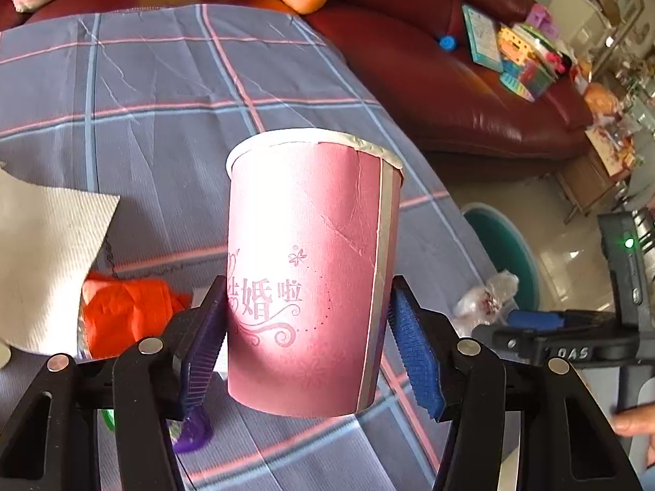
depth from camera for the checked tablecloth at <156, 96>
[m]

0.309 meters

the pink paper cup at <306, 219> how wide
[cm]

5.3 centimeters

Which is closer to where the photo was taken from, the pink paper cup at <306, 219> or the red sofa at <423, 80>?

The pink paper cup

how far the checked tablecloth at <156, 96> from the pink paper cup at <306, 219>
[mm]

293 millimeters

